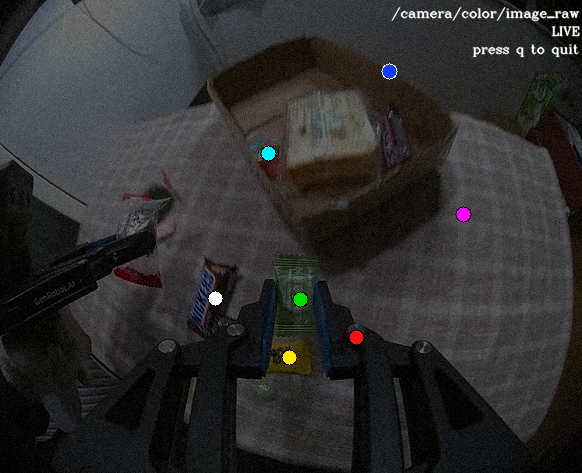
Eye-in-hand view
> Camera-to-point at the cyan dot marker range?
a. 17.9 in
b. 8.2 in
b
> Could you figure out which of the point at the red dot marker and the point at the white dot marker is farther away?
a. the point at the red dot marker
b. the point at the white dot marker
b
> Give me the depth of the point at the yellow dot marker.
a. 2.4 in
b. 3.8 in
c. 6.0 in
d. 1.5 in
c
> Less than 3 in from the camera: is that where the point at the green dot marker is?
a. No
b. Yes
a
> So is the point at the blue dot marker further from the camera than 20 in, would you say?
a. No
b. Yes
a
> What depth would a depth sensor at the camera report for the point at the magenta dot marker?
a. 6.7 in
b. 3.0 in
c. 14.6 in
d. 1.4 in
a
